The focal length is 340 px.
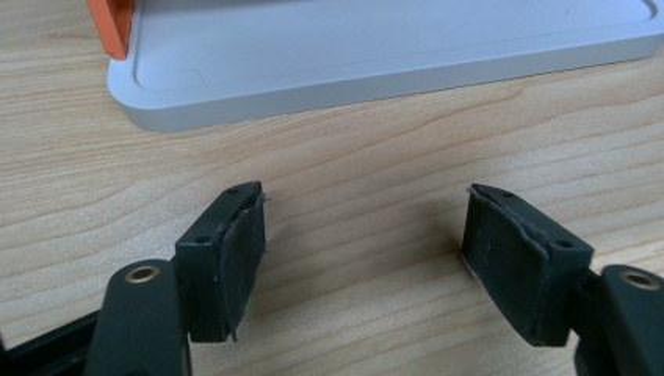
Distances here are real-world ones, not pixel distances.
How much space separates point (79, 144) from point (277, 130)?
0.245 ft

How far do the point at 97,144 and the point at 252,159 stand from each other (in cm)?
6.0

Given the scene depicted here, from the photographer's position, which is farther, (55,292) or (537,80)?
(537,80)

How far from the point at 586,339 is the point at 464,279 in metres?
0.041

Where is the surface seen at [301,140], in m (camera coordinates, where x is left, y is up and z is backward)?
(0.012, 0.018, -0.128)

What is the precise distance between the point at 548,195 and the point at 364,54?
8.7 centimetres

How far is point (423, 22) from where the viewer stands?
149 millimetres

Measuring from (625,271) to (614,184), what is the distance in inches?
2.98

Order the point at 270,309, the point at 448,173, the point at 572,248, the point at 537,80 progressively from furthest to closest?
1. the point at 537,80
2. the point at 448,173
3. the point at 270,309
4. the point at 572,248

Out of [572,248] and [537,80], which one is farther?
[537,80]

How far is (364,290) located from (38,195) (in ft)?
0.379

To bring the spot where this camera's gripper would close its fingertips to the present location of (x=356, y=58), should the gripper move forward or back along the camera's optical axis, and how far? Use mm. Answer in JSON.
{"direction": "forward", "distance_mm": 24}

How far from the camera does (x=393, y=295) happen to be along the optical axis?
0.100 meters

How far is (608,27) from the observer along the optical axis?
0.474 feet

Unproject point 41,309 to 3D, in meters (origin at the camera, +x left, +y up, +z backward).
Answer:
(0.085, -0.035, -0.098)

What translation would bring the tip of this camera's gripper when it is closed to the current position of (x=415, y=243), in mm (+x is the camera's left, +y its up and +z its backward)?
(-17, -10, 6)

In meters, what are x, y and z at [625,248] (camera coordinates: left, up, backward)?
(-0.093, -0.019, -0.107)

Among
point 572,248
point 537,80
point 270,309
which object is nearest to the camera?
point 572,248

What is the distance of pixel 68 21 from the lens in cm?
16.3

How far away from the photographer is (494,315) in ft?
0.318

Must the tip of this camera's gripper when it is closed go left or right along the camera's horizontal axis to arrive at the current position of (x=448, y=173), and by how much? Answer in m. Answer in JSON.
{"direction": "right", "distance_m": 0.032}

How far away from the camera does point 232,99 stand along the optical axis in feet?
0.408

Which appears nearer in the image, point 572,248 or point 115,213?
point 572,248

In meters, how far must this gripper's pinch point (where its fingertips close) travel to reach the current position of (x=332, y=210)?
0.009

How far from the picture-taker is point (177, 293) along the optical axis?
5.9 cm

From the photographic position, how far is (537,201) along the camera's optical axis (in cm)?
11.5

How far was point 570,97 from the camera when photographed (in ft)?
0.456
